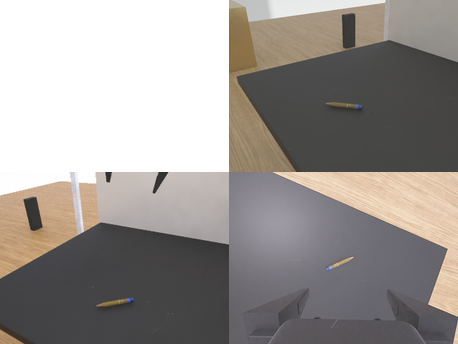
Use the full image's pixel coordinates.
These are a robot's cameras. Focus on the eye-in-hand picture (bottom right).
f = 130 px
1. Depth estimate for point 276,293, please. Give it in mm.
Roughly 406 millimeters.
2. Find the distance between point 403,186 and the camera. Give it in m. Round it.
Approximately 1.15 meters.
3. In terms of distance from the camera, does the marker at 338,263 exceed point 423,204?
no
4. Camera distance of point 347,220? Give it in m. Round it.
About 0.43 meters.
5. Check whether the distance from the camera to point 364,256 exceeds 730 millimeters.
no
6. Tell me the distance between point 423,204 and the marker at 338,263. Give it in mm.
approx 1176 millimeters
